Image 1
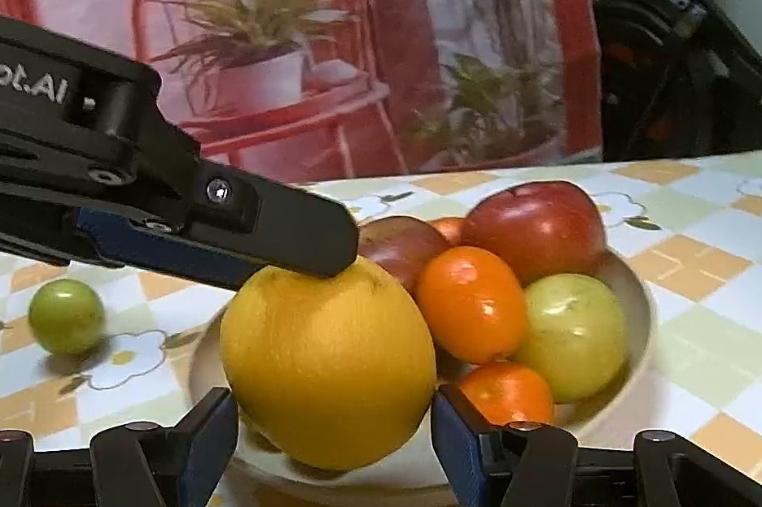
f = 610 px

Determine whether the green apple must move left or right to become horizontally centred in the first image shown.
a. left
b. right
a. left
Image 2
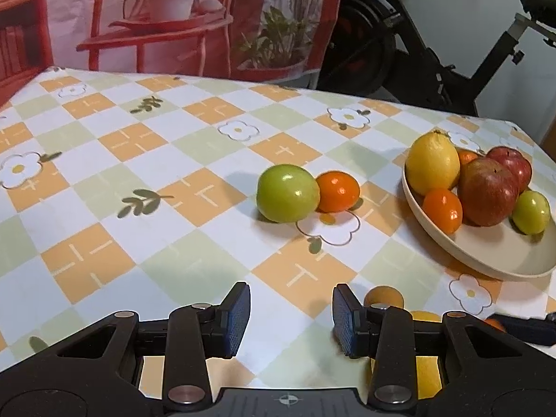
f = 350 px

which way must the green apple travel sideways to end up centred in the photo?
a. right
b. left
b. left
